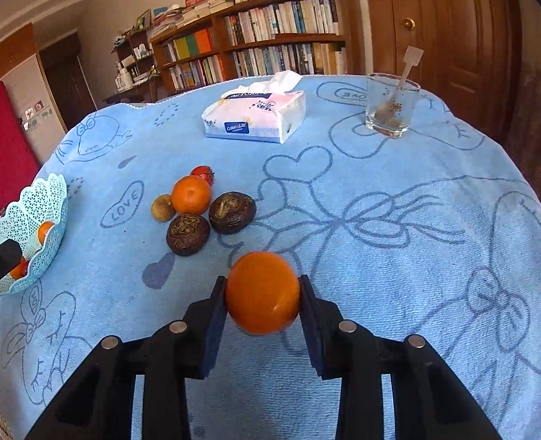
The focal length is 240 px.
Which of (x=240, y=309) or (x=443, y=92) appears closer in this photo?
(x=240, y=309)

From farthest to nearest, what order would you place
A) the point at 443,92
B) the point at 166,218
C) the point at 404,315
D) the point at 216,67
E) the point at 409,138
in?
1. the point at 216,67
2. the point at 443,92
3. the point at 409,138
4. the point at 166,218
5. the point at 404,315

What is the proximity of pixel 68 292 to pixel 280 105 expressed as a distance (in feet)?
1.07

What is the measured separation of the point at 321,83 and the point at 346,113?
0.12m

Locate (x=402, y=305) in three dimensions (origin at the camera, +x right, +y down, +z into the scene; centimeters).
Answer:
(8.8, 5.6, 13.1)

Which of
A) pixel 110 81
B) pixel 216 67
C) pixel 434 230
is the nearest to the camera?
pixel 434 230

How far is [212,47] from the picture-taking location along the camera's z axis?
127.6cm

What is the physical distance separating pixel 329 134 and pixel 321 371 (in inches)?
10.67

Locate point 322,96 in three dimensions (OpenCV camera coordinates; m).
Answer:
(0.094, -0.220, 0.371)

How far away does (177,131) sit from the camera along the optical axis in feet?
1.22

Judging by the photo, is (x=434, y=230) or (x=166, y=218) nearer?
(x=434, y=230)

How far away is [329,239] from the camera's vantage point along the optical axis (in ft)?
0.59

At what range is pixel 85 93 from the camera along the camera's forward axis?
3.51 metres

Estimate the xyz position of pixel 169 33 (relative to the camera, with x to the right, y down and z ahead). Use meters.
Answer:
(-0.742, -1.400, 1.223)

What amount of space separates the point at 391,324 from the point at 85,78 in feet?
20.44

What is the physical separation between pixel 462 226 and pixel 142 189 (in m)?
0.35

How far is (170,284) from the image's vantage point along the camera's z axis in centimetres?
17.2

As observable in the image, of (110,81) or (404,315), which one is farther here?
(110,81)

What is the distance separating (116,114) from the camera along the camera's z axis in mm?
426

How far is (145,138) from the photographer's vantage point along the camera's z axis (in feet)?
1.27

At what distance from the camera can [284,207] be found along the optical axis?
0.21 m

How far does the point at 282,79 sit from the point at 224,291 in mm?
294

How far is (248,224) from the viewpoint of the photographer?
202 mm
